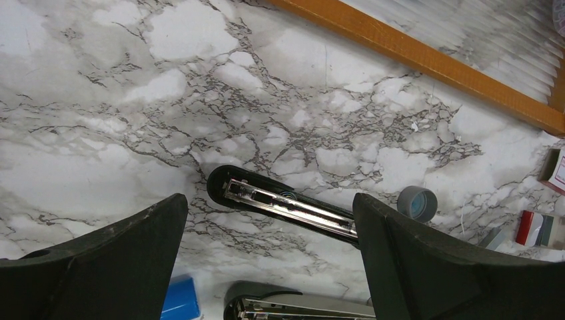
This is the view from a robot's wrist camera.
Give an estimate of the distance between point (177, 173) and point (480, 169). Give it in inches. Around 11.5 in
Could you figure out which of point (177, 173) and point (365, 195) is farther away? Point (177, 173)
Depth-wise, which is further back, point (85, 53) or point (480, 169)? Point (480, 169)
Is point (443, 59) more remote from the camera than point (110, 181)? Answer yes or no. Yes
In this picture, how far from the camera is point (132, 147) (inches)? Around 7.6 in
